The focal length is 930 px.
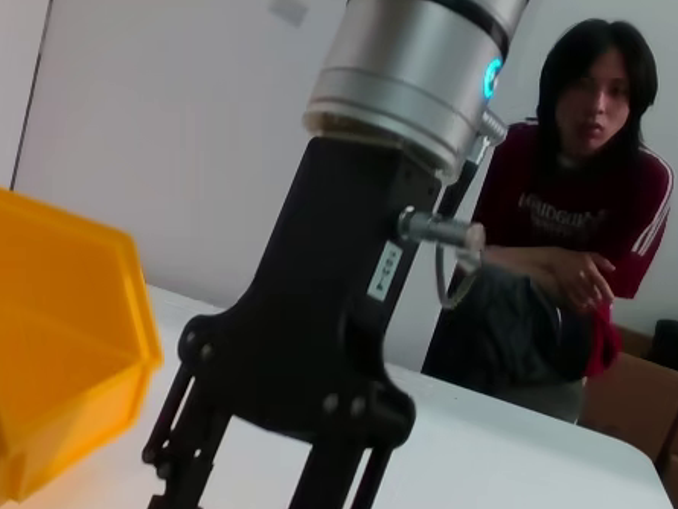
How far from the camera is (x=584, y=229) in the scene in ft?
6.13

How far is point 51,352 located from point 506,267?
1.40 m

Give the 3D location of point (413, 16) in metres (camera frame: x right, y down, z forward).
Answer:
(0.026, -0.082, 0.320)

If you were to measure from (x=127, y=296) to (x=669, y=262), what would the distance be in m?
2.56

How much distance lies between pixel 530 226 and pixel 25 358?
60.23 inches

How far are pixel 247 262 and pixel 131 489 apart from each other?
0.37 metres

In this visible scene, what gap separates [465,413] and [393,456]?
133 mm

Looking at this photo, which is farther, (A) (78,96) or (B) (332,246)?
(A) (78,96)

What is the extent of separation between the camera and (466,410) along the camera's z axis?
73.4cm

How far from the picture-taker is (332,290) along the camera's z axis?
0.31 metres

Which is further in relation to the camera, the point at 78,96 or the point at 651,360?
the point at 651,360

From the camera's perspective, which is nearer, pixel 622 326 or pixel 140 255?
pixel 140 255

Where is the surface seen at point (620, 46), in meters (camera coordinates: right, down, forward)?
(0.503, -0.371, 1.673)

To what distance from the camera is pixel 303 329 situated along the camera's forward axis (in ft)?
1.01

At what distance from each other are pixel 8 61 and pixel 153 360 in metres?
0.40

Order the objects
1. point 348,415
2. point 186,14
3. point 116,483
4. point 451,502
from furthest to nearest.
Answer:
point 186,14, point 451,502, point 116,483, point 348,415

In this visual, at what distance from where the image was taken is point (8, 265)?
495 mm

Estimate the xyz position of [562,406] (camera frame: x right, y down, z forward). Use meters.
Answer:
(0.489, 0.332, 2.020)

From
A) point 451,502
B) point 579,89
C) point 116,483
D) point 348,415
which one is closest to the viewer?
point 348,415

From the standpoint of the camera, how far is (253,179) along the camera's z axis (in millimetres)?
813

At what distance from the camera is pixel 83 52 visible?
2.663 ft

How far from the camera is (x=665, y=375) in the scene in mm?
2517

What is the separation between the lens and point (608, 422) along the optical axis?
2.56 m
